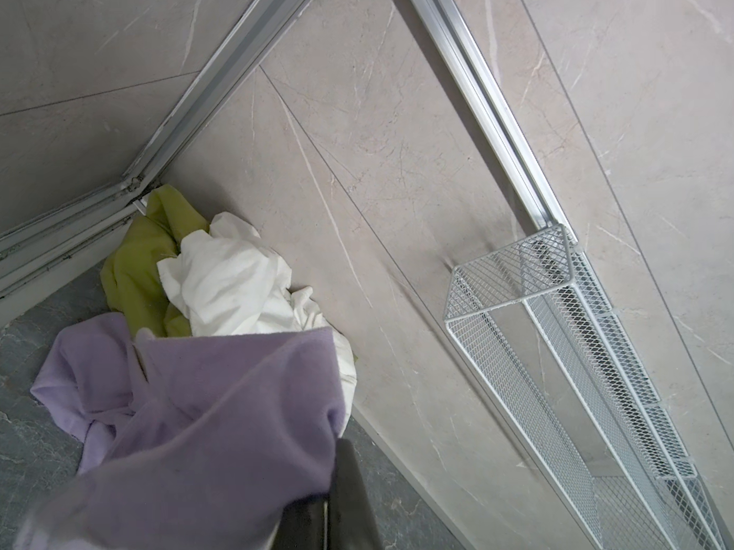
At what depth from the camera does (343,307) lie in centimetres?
57.2

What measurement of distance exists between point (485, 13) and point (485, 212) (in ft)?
0.635

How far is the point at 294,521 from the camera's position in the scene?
0.068 metres

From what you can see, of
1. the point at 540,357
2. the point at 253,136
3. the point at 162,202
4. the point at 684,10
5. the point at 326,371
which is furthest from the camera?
the point at 540,357

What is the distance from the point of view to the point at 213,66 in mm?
382

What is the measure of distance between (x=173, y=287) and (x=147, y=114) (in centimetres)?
19.3

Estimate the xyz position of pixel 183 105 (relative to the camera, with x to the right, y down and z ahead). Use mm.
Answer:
(-230, -199, 411)

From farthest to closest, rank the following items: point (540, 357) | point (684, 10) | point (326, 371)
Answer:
point (540, 357) > point (684, 10) > point (326, 371)

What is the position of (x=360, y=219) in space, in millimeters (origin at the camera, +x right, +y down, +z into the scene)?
(-12, -73, 485)

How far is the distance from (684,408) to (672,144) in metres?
0.354

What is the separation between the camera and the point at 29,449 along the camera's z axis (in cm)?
28.4

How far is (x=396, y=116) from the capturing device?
408 millimetres

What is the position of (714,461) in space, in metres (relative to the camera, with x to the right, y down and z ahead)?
(0.489, 0.248, 0.570)

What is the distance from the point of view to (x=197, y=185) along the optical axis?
509 mm

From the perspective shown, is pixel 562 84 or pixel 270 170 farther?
pixel 270 170

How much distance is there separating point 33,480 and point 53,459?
18 millimetres

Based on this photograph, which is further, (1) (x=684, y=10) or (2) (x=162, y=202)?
(2) (x=162, y=202)

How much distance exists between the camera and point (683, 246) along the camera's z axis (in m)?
0.422

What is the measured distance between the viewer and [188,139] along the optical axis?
0.460 metres

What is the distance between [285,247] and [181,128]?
20.9cm

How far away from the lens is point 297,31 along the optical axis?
382 millimetres

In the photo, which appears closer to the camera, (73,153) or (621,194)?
(73,153)
